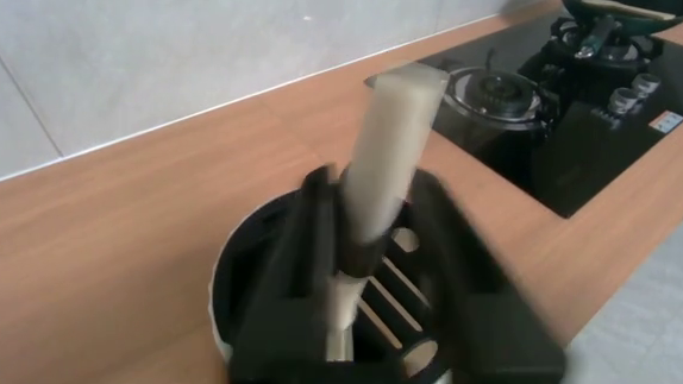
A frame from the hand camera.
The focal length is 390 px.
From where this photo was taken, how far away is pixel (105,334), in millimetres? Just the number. 369
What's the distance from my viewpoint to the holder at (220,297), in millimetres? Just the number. 200
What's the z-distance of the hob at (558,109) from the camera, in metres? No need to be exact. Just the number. 0.61
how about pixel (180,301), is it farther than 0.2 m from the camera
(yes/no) yes
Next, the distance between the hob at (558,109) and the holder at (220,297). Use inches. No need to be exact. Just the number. 24
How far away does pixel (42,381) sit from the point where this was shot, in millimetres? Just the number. 337
